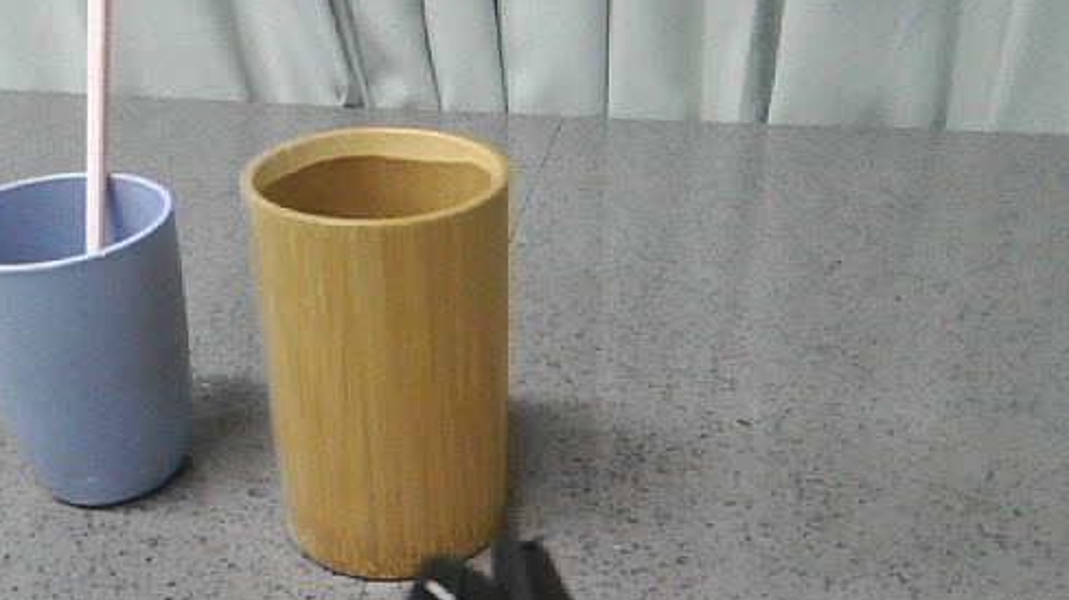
- What's the grasp width for the bamboo cylinder (m)? Number only.
= 0.075
- Can you tell me which is farther away, the blue cup or the bamboo cylinder?
= blue cup
- How long is the bamboo cylinder at its longest point (m)? Number only.
= 0.149
